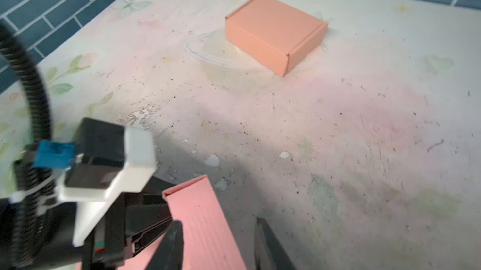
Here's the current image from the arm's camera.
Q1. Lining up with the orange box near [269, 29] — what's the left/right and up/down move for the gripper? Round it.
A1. Right 10 cm and up 2 cm.

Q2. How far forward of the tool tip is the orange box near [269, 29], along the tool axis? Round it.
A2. 34 cm.

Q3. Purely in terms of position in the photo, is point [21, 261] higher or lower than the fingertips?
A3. Lower.

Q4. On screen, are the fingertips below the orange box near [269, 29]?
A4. Yes.

